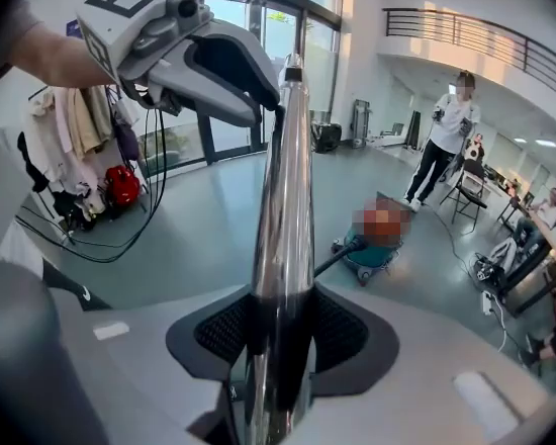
### How much extra distance from the camera does the surface at (371, 180) have compared with the surface at (402, 208)?
(A) 1.2m
(B) 2.5m
A

### How much extra distance from the camera does the surface at (362, 85) have compared with the surface at (413, 248)?
(A) 0.3m
(B) 1.2m
(C) 2.6m
(D) 0.6m
B

### How much extra distance from the camera does the surface at (367, 171) have compared with the surface at (234, 259)?
(A) 1.1m
(B) 2.4m
(C) 0.5m
(D) 0.3m
A

### Tell me if the surface at (329, 81) is nearer to the camera than 1m.
(A) Yes
(B) No
B

